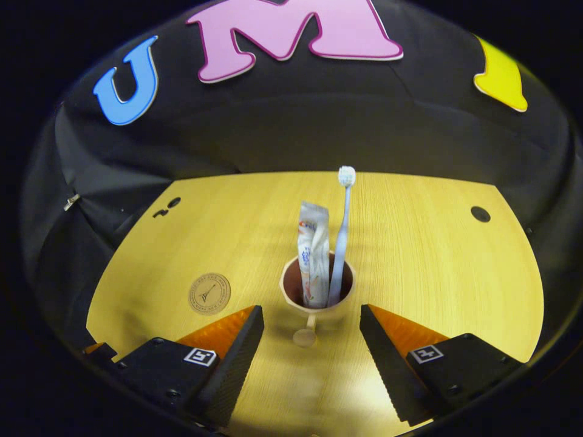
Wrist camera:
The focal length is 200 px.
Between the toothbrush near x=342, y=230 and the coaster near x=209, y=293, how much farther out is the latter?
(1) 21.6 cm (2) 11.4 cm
(2)
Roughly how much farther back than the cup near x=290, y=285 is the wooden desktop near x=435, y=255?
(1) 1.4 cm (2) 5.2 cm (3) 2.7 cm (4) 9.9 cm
(2)
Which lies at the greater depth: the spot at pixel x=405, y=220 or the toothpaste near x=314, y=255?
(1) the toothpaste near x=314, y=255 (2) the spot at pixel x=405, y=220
(2)
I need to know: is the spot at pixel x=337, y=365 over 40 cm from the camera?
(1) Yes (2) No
(2)
